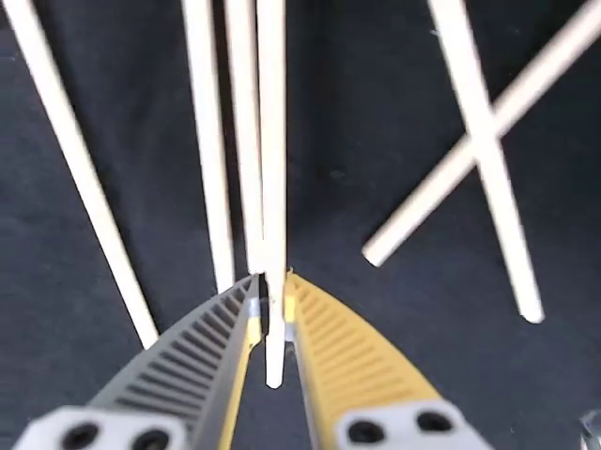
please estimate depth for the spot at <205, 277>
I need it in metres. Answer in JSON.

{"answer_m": 0.142}

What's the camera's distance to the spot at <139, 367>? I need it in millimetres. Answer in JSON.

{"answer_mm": 90}

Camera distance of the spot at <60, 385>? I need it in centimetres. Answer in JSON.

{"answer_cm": 16.3}

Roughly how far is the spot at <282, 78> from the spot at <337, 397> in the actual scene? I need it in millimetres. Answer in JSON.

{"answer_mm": 74}

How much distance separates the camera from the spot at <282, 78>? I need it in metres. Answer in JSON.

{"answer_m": 0.105}

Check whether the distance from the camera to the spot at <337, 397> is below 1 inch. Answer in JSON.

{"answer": false}

